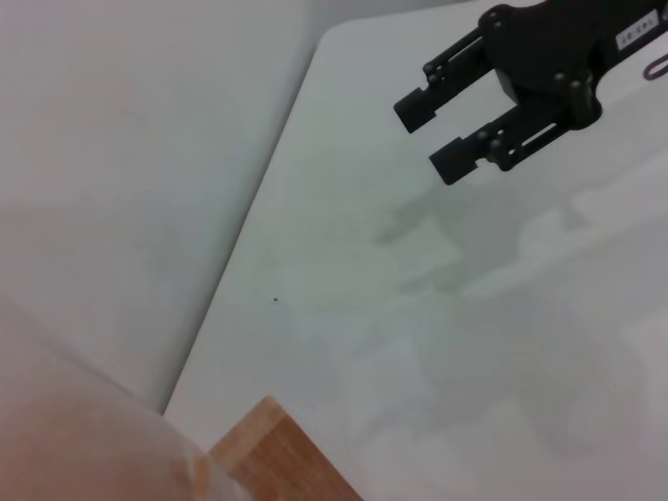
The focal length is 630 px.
Give me the range from the camera to pixel x=77, y=333.
=> ~15 inches
How far would I have to move to get from pixel x=577, y=234 to the wooden stand at x=280, y=459 in a straight line?
=> ~9 inches
Quick one: the wooden stand at x=280, y=459 nearer the lens than pixel x=308, y=225?
=> Yes
